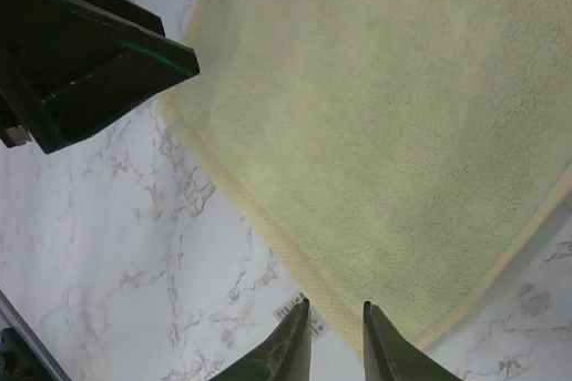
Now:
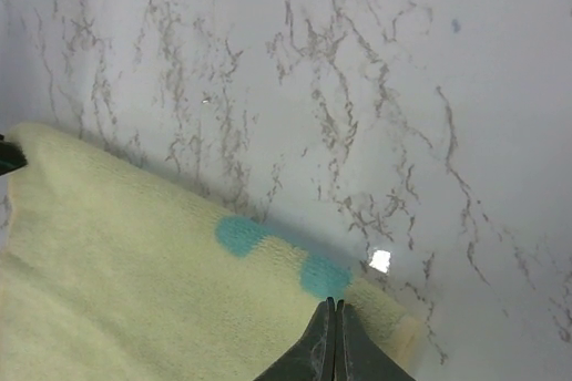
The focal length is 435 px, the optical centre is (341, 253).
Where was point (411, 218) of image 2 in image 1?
out of view
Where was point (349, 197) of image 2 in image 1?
out of view
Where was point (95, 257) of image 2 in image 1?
out of view
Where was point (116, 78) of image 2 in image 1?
out of view
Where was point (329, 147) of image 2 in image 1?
out of view
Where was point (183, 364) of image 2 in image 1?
out of view
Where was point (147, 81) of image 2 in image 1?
out of view
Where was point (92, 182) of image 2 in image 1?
out of view
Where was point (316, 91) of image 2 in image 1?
out of view
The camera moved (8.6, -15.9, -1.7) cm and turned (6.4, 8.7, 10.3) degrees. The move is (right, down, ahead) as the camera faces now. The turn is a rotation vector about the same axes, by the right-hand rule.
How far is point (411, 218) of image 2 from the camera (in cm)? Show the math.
Same point in image 1: out of view, so can't triangulate
Estimated depth ≈ 15.9 cm
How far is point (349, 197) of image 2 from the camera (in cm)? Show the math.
Same point in image 1: out of view, so can't triangulate
Estimated depth ≈ 16.9 cm
